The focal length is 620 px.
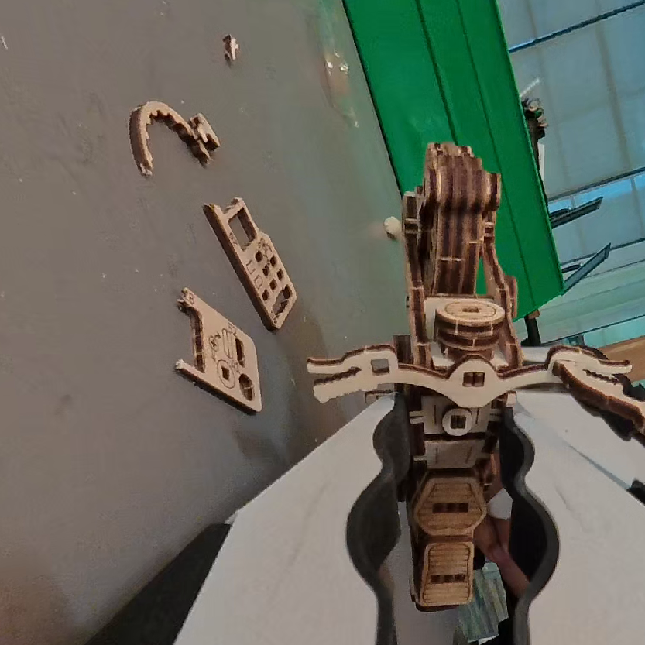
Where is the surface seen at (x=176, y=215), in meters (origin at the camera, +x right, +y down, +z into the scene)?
(-0.032, -0.022, 0.174)

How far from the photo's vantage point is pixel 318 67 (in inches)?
14.73

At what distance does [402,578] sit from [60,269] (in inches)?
6.62

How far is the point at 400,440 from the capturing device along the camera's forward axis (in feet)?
0.396

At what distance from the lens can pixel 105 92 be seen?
0.167 m

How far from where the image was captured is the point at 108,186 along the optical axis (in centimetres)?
15.3

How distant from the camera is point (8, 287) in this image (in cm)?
11.6

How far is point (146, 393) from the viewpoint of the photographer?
0.136 m

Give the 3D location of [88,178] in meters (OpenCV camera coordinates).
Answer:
(-0.043, -0.025, 0.147)

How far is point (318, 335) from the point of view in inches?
9.41

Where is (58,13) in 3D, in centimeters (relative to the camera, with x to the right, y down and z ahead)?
(-4.9, -5.8, 16.1)

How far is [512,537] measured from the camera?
10.0 centimetres

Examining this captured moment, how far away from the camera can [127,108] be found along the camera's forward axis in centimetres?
17.3
